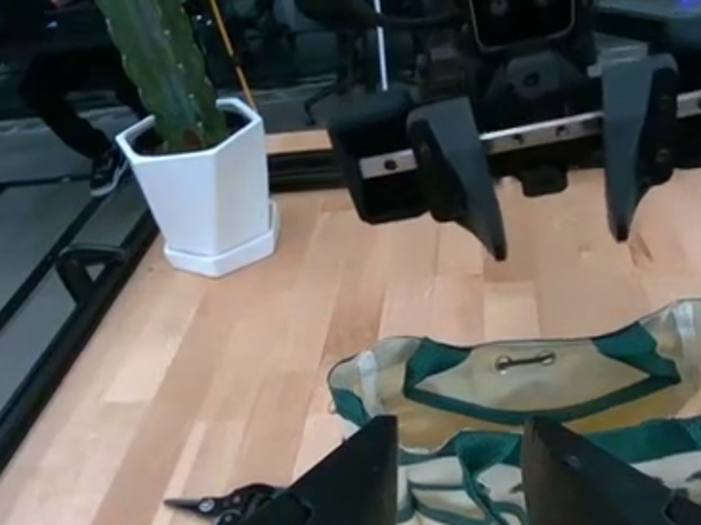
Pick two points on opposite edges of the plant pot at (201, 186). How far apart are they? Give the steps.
True size ≈ 12.7 cm
Opposite edges: (151, 211), (267, 161)
Size in pixels = √((267 − 151)² + (211 − 161)²) = 126 px
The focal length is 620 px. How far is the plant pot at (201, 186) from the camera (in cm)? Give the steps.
Distance = focal length × true size ÷ size in pixels = 620 × 12.7 ÷ 126 = 62.5 cm
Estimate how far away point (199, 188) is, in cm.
59.2
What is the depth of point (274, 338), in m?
0.580
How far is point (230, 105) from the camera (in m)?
0.642
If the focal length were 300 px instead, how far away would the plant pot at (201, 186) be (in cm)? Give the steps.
Distance = focal length × true size ÷ size in pixels = 300 × 12.7 ÷ 126 = 30.2 cm
